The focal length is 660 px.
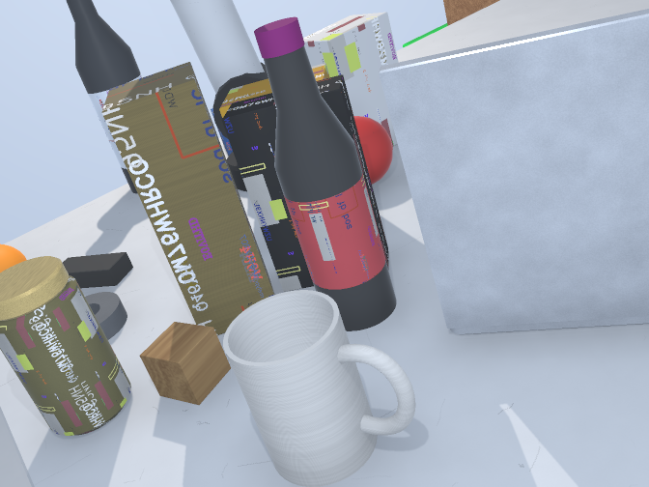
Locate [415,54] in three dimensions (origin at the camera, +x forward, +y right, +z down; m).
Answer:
(1.163, 0.160, -0.331)

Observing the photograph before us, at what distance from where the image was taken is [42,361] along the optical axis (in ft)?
1.48

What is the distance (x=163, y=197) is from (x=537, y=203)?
269mm

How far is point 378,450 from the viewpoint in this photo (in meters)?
0.40

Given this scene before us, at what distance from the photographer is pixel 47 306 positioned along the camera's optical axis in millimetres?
445

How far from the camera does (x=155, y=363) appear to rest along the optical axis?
0.48 metres

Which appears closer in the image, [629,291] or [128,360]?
[629,291]

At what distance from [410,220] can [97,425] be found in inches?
13.26

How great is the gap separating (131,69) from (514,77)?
0.64 meters

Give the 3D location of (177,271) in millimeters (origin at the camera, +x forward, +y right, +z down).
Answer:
(525, -118, 22)

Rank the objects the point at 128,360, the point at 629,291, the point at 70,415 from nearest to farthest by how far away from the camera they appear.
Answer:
1. the point at 629,291
2. the point at 70,415
3. the point at 128,360

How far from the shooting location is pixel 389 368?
0.35 metres

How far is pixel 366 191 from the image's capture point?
1.580ft

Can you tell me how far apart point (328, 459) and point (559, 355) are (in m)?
0.17

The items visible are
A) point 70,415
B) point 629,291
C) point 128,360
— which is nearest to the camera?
point 629,291

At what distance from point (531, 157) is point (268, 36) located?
0.588ft

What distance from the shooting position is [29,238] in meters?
0.89

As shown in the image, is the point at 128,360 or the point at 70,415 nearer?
the point at 70,415

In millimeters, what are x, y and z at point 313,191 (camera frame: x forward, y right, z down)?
(456, -8, -36)

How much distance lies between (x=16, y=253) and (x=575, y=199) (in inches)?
23.15

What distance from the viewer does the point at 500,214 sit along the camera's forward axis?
1.319ft

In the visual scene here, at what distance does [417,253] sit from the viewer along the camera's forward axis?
0.59 m
